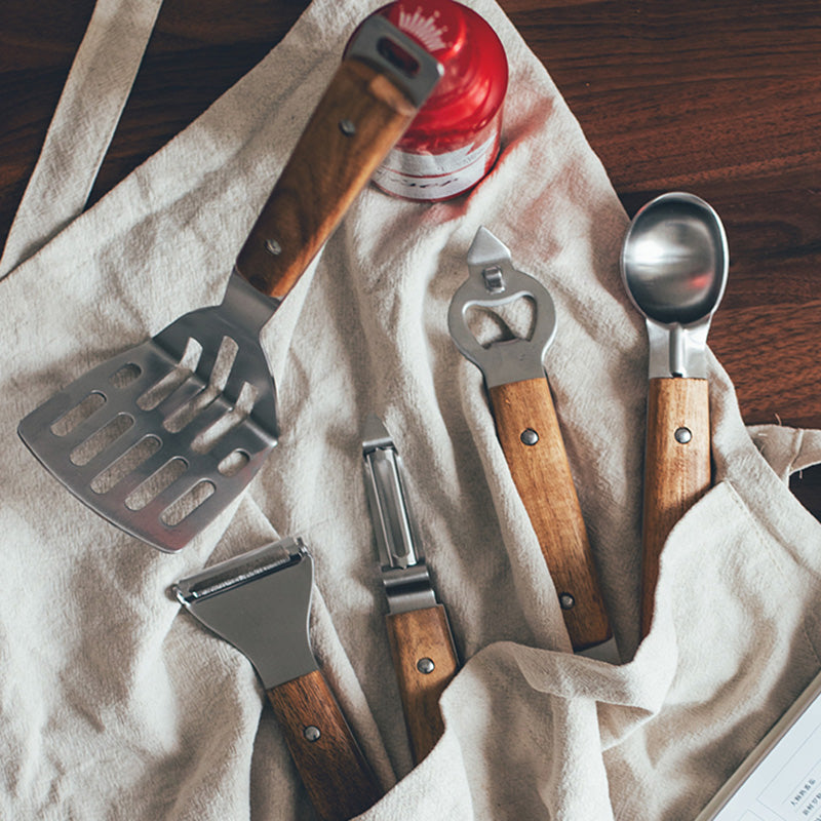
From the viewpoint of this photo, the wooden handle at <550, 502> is 49.8 centimeters away.
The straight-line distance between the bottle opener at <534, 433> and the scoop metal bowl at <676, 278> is 8.6 centimeters.
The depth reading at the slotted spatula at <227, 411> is 51.3 centimeters.
